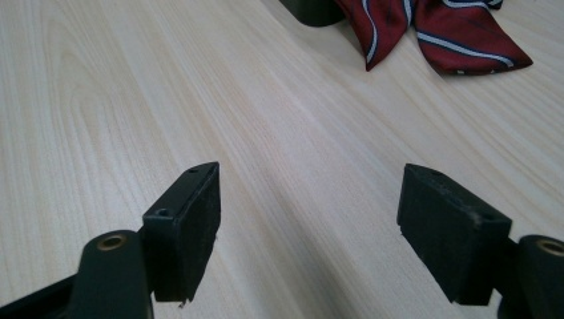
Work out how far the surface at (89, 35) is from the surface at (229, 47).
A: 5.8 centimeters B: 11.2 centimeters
B
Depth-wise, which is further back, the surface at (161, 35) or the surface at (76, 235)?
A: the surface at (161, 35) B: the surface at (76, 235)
A
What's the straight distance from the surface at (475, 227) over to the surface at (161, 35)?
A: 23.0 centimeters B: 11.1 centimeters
A
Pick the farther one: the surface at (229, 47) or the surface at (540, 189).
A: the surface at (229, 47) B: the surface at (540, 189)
A
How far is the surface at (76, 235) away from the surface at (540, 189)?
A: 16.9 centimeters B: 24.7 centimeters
B
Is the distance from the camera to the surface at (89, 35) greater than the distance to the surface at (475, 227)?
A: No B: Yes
B
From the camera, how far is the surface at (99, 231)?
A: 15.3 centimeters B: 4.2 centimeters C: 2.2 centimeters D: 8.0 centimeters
A
